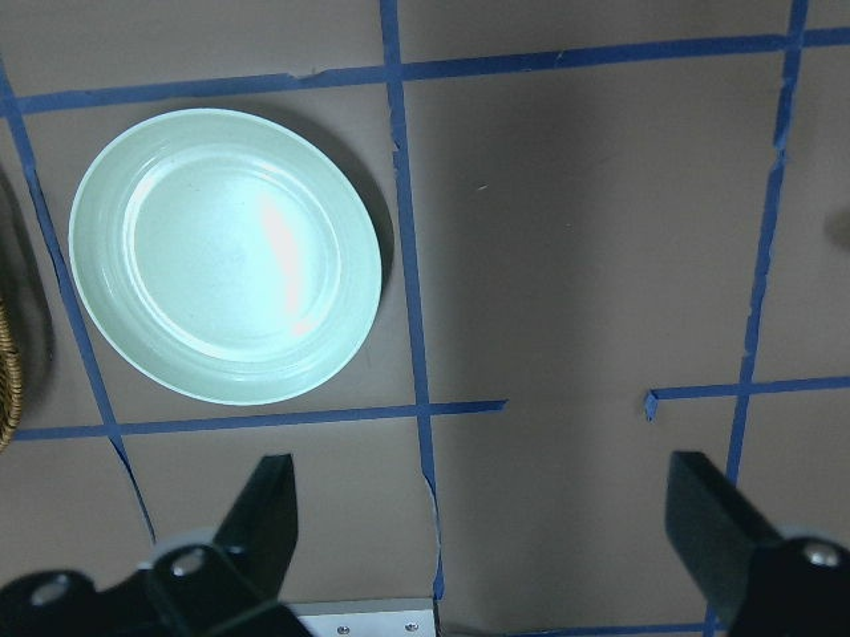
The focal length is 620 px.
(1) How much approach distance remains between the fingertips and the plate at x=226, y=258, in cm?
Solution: 26.0 centimetres from the fingertips.
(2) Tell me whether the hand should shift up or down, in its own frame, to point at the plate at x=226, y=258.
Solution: Go up.
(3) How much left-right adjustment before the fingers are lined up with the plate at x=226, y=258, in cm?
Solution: I'd say 15.6 centimetres left.
